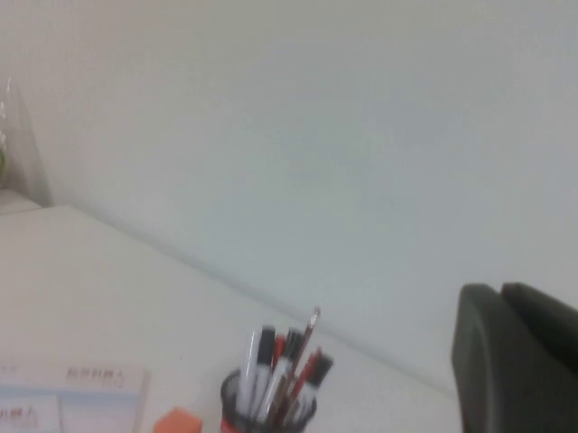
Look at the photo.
Operator: From the camera's point of view, is the surface at (41, 397) or the surface at (146, 102) farther away?
Robot: the surface at (146, 102)
Operator: Find which of the surface at (524, 263) and the surface at (390, 286) lies farther from the camera.
Robot: the surface at (390, 286)
Operator: How far away does the surface at (38, 200) sit from the point where this was shot? I need it in cm.
Robot: about 115.6 centimeters
Operator: What's the distance to the surface at (445, 352) from the camera position? I need it in cm.
Robot: about 74.4 centimeters
